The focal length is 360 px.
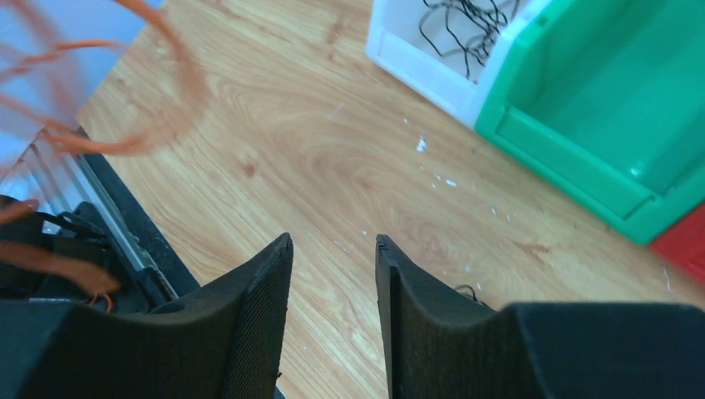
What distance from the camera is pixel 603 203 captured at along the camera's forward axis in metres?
0.204

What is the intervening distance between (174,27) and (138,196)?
24.8cm

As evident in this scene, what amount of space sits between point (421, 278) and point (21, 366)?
0.267 feet

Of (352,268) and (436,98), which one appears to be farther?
(352,268)

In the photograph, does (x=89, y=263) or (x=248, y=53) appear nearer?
(x=89, y=263)

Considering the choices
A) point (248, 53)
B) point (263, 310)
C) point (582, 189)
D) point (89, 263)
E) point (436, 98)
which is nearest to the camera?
point (263, 310)

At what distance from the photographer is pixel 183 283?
36.4 cm

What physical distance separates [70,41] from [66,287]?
0.376m

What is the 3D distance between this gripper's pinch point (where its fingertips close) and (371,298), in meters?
0.140

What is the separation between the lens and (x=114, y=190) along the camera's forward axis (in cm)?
45.7

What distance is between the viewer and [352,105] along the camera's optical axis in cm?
33.7

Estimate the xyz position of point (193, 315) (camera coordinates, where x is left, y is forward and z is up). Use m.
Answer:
(0.029, 0.066, -0.022)

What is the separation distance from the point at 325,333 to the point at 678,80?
30.4cm

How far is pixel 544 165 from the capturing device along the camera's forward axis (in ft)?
0.733

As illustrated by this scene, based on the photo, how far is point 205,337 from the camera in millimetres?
57

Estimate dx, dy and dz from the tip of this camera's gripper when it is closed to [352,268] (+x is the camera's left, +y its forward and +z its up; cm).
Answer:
(-0.9, 13.9, -3.7)

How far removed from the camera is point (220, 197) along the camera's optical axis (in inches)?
14.41

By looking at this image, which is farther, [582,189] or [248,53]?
[248,53]

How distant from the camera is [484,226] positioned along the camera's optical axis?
258mm

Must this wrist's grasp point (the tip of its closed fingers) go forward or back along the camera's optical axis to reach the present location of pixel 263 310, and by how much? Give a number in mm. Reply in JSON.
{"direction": "back", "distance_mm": 54}

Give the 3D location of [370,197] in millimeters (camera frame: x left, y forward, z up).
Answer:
(-18, 300, 0)

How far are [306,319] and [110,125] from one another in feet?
1.319

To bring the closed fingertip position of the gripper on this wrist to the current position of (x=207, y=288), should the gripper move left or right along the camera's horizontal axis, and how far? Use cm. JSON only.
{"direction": "left", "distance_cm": 3.0}

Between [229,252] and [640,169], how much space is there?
331 mm

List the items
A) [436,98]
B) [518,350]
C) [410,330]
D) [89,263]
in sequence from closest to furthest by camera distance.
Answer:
1. [518,350]
2. [410,330]
3. [436,98]
4. [89,263]

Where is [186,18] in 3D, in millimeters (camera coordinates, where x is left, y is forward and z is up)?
(225, 490, 247)

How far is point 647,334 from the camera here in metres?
0.032
